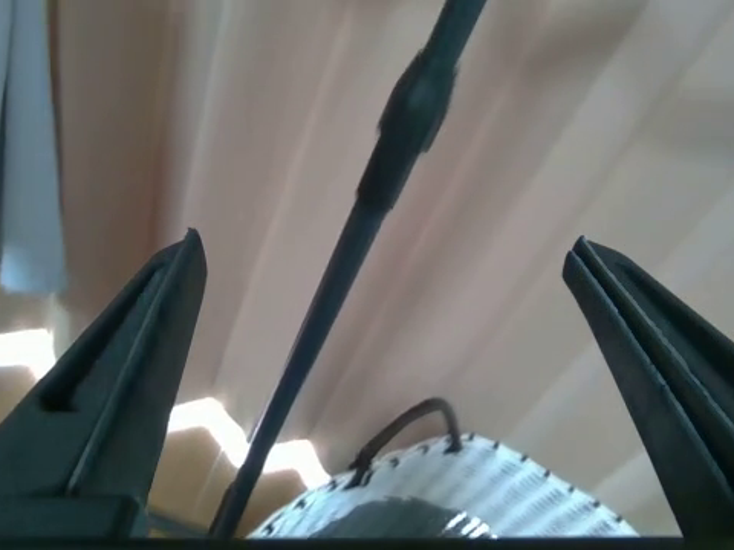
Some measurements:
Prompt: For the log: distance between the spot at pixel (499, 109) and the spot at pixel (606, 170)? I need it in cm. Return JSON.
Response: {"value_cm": 13.4}

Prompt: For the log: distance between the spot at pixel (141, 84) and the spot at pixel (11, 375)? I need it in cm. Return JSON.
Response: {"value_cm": 57.4}

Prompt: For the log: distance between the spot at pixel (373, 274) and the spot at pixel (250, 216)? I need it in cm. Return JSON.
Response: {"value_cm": 16.7}

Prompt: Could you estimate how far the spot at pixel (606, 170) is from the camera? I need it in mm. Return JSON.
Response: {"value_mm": 523}

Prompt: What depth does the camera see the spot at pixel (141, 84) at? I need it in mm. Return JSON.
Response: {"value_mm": 515}

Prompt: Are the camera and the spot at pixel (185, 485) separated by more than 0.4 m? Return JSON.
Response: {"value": true}

